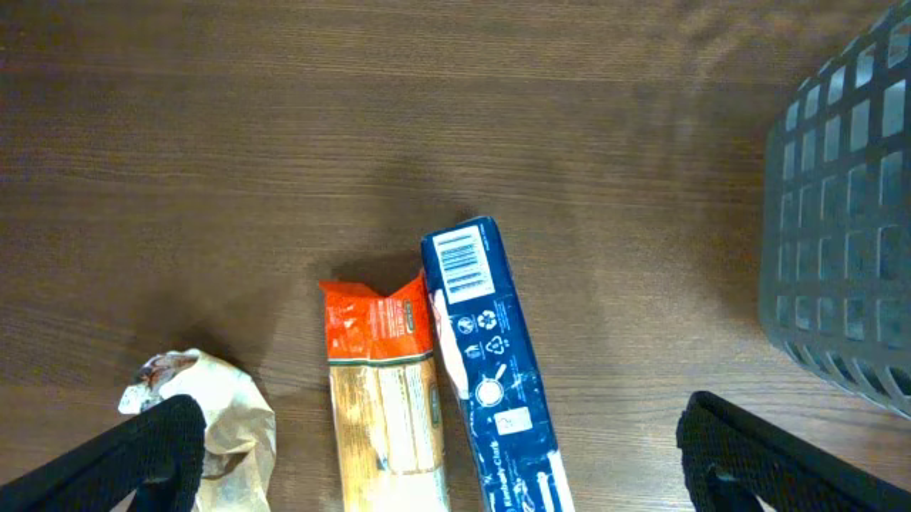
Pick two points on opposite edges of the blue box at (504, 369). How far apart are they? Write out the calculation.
Real size ≈ 5.6 cm
Opposite edges: (453, 385), (535, 361)
Size in the image = sqrt((535 - 453)^2 + (385 - 361)^2) = 85 px
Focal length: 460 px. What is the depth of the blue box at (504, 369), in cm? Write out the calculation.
Distance from the camera = focal length * real size / size in the image = 460 * 5.6 / 85 = 30.3 cm
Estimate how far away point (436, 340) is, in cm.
35.9
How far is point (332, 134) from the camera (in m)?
0.393
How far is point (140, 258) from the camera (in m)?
0.396
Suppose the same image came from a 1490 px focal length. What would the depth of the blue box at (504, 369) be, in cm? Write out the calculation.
Distance from the camera = focal length * real size / size in the image = 1490 * 5.6 / 85 = 98.2 cm
